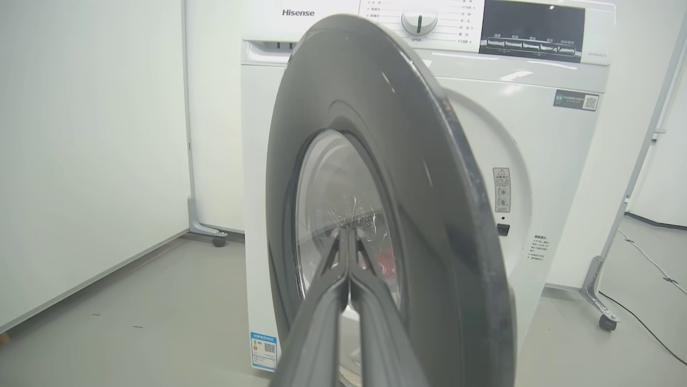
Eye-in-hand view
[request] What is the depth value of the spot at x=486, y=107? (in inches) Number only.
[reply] 14.5
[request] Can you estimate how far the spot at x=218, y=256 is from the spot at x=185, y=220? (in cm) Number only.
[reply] 21.2
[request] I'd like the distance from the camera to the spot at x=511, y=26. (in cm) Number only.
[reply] 33.5
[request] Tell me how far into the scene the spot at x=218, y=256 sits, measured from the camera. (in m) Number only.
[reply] 0.966
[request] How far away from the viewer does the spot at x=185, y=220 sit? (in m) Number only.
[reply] 1.021
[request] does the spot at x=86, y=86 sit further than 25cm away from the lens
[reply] Yes.
